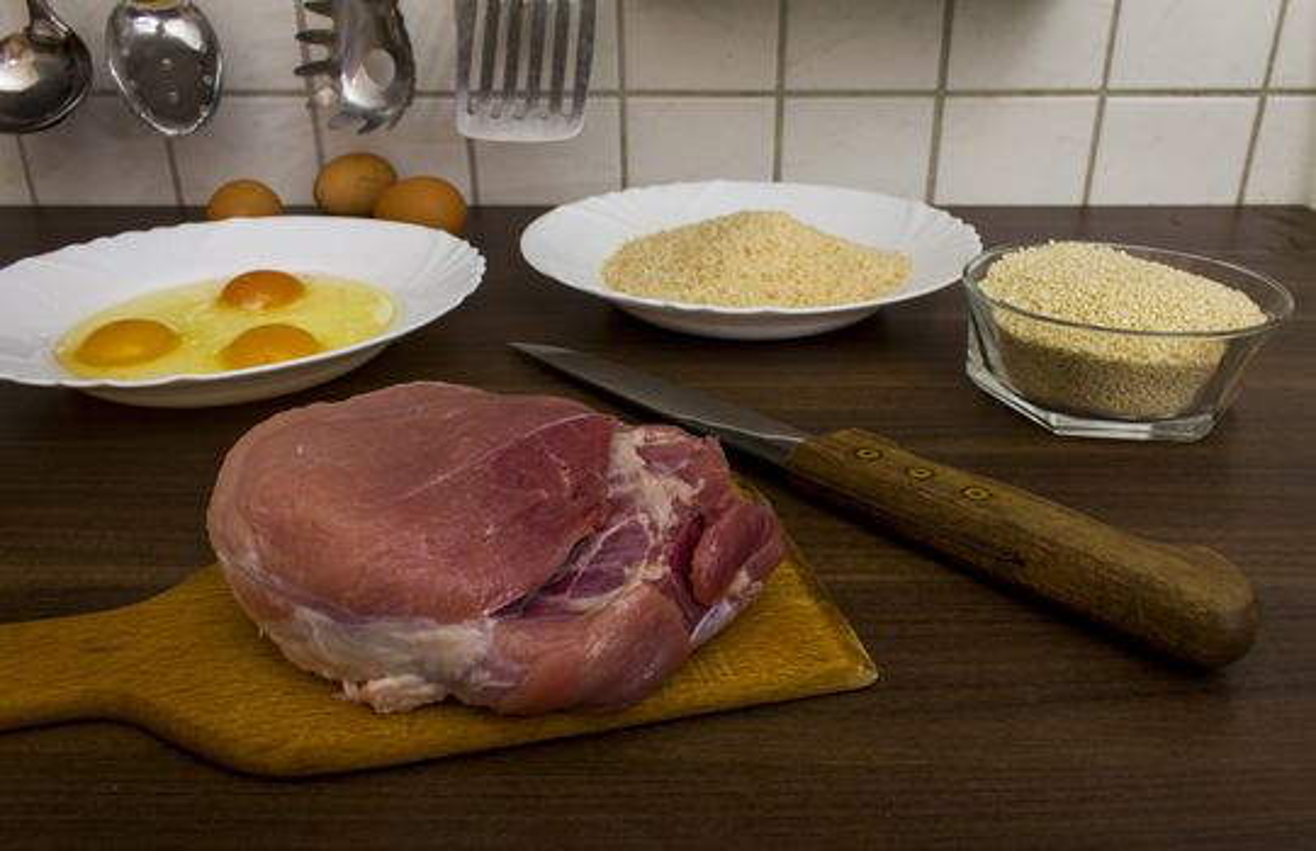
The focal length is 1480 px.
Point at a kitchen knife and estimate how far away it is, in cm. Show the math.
Pixel: (971, 519)
Endpoints: (512, 344), (1256, 628)
Size in the image = √((1256 - 512)² + (628 - 344)²) = 796 px
True size ≈ 26.7 cm
Distance = focal length · true size / size in the image = 1480 · 26.7 / 796 = 49.6 cm
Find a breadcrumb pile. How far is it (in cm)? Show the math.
Pixel: (755, 263)
Endpoints: (604, 263), (908, 268)
Size in the image = √((908 - 604)² + (268 - 263)²) = 304 px
True size ≈ 14.3 cm
Distance = focal length · true size / size in the image = 1480 · 14.3 / 304 = 69.6 cm
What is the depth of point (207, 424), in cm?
61.1
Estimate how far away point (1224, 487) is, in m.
0.562
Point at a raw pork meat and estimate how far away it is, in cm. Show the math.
Pixel: (485, 548)
Endpoints: (212, 528), (772, 567)
Size in the image = √((772 - 212)² + (567 - 528)²) = 561 px
True size ≈ 17.8 cm
Distance = focal length · true size / size in the image = 1480 · 17.8 / 561 = 47.0 cm
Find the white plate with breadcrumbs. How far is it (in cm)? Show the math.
Pixel: (813, 205)
Endpoints: (521, 249), (979, 249)
Size in the image = 979 - 521 = 458 px
True size ≈ 23.3 cm
Distance = focal length · true size / size in the image = 1480 · 23.3 / 458 = 75.3 cm
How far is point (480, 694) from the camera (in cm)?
45.6
